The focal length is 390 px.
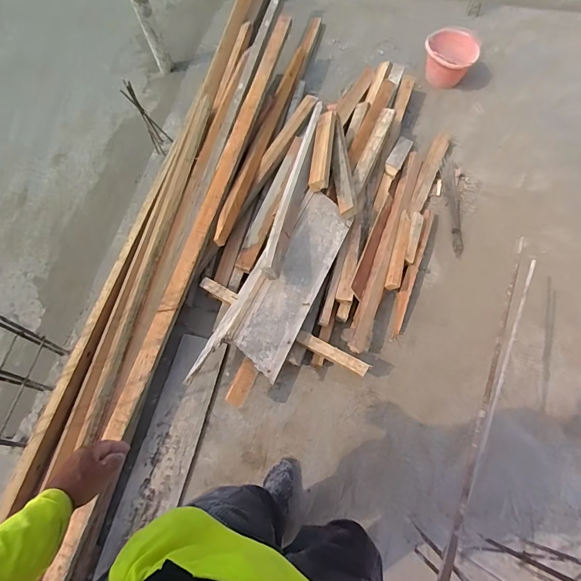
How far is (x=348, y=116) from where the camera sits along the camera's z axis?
1768 millimetres

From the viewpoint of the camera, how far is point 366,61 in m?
2.099

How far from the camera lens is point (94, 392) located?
1.293 metres

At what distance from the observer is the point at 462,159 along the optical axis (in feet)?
5.866

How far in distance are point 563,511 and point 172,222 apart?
160.6 centimetres

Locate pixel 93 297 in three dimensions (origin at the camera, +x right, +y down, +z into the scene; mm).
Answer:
(-815, 30, 1602)

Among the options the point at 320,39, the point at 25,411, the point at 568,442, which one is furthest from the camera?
the point at 320,39

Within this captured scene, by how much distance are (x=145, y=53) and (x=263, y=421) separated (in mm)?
2160

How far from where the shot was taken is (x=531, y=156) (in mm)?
1763

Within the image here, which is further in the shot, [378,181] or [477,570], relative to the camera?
[378,181]

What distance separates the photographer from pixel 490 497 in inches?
47.31

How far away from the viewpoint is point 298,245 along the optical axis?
1.322 m

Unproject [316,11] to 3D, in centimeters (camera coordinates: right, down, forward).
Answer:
(15.1, -161.3, 224.5)

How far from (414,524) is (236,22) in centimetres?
230.2

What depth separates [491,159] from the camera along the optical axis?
5.850 feet

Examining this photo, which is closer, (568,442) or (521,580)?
(521,580)

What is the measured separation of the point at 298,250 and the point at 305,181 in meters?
0.264

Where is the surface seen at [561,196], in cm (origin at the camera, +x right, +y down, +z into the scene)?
(116.0, -40.2, 166.3)

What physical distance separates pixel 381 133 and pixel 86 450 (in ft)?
4.981

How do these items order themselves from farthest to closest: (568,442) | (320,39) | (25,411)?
(320,39) → (25,411) → (568,442)

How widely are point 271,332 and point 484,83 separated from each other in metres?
1.729

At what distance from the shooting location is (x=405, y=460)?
4.056ft

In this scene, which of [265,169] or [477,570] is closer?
[477,570]
